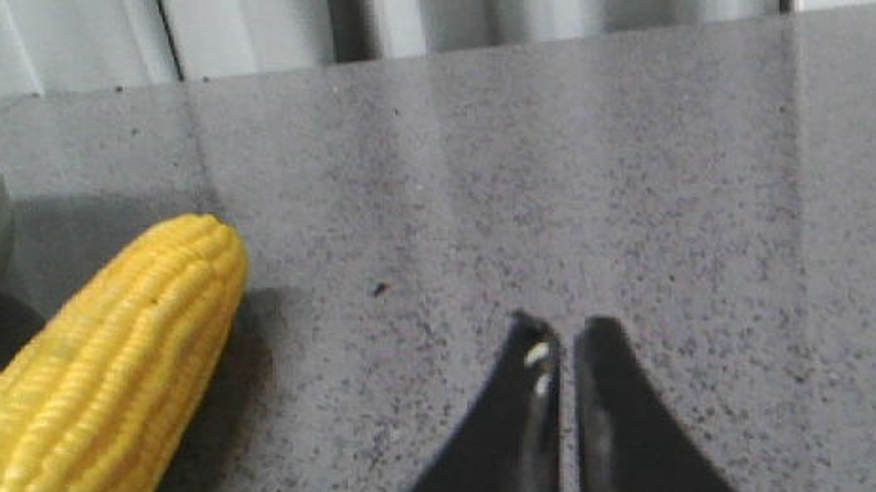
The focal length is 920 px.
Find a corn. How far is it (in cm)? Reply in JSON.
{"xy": [59, 455], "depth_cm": 21.6}
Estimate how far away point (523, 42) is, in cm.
70.2
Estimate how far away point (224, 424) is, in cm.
28.7
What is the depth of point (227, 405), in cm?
29.6
